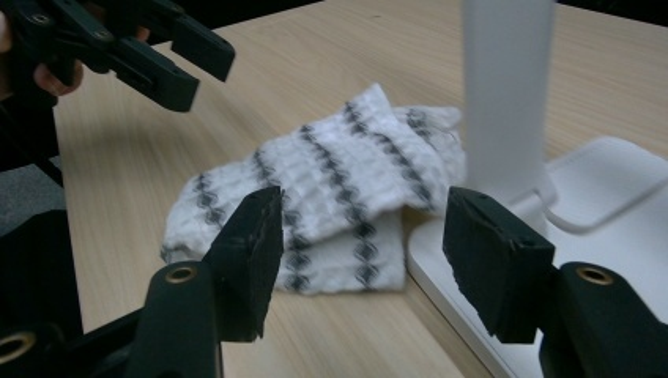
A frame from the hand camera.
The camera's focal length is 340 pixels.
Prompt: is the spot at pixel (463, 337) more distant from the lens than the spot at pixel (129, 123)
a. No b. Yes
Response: a

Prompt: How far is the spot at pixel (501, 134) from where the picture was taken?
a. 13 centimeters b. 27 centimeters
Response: a

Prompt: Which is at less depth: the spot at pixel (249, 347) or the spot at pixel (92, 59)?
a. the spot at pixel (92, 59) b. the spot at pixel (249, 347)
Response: b

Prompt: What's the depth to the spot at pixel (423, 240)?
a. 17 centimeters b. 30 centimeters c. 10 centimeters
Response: a

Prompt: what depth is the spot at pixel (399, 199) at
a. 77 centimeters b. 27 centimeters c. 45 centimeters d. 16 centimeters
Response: d

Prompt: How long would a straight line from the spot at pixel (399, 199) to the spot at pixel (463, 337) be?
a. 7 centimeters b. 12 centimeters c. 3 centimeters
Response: a

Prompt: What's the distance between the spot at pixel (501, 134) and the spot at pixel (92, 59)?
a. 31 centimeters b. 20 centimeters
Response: b

